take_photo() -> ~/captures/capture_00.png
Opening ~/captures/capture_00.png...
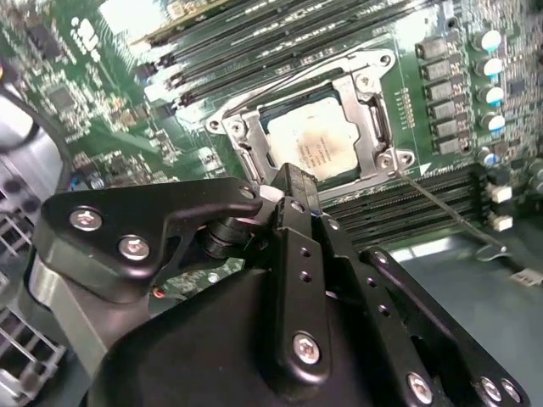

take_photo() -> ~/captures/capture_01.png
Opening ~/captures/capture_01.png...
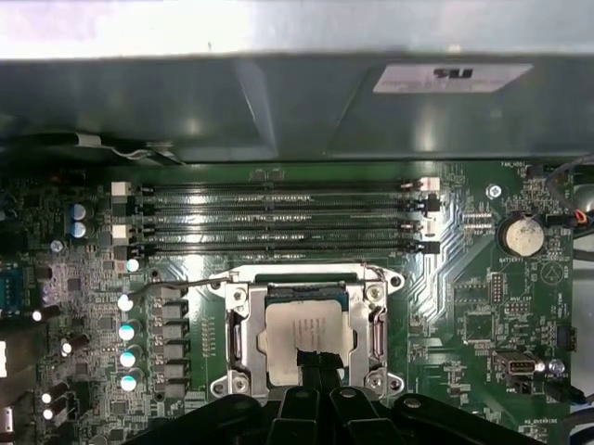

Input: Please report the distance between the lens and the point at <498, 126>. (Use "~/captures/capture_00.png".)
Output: 17.1 cm
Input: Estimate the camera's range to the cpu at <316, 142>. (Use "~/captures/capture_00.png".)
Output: 18.2 cm
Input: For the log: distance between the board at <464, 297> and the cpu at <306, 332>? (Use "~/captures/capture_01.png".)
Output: 8.7 cm
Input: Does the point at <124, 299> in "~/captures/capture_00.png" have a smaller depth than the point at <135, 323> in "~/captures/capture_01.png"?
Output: yep
